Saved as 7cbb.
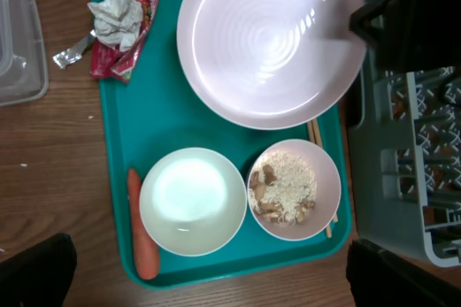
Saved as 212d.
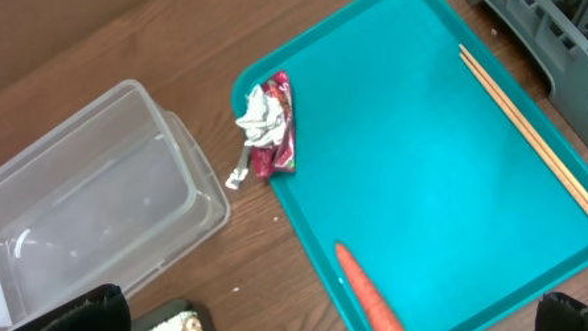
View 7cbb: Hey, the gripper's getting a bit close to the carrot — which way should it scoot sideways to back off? right
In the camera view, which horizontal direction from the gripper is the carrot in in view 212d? right
